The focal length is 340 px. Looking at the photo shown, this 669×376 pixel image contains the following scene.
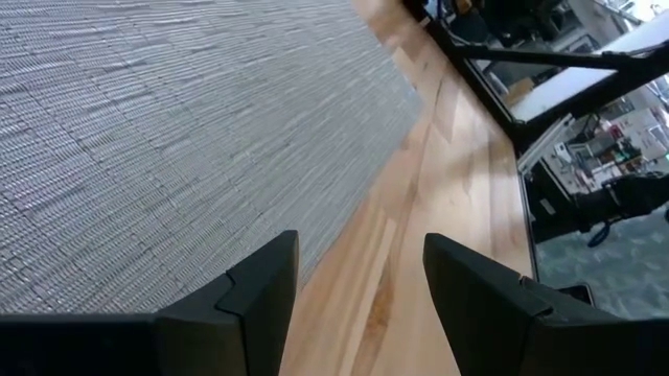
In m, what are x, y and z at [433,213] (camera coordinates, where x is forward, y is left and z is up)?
(0.314, -0.089, -0.021)

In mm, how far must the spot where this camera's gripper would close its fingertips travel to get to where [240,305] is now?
56

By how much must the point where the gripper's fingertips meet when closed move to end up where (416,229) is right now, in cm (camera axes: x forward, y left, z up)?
(17.1, -5.6, -1.3)

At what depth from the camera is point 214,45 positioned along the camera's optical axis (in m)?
0.217

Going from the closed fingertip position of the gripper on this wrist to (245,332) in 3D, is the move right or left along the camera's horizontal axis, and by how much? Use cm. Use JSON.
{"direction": "left", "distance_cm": 2.6}

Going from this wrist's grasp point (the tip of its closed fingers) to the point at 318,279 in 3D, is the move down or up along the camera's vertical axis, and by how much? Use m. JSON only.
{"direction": "down", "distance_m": 0.030}

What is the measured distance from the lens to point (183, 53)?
196 mm

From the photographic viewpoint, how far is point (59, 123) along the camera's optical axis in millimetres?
134

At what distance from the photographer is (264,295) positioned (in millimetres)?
69

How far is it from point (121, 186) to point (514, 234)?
1.473 feet

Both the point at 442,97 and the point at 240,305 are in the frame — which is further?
the point at 442,97

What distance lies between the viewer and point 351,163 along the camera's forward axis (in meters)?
0.261

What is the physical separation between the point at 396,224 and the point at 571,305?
0.661ft

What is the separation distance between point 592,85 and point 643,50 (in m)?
0.079

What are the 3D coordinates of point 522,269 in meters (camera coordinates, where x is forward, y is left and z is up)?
(0.402, -0.222, -0.094)

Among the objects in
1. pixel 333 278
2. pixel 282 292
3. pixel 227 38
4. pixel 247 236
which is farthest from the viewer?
pixel 227 38

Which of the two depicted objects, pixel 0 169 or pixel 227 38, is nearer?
pixel 0 169

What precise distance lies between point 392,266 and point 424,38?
1.630 ft

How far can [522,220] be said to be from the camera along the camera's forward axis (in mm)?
494

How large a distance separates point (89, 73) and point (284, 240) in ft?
0.429

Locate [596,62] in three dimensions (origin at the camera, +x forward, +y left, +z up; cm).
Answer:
(57.5, -44.6, 22.2)

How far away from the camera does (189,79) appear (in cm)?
19.1

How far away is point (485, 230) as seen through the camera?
38.0 cm

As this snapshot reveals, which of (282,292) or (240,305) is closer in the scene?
(240,305)

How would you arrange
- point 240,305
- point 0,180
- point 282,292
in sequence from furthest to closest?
point 0,180, point 282,292, point 240,305

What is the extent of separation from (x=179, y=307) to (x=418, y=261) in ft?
0.729

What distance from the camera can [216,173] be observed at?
0.174 meters
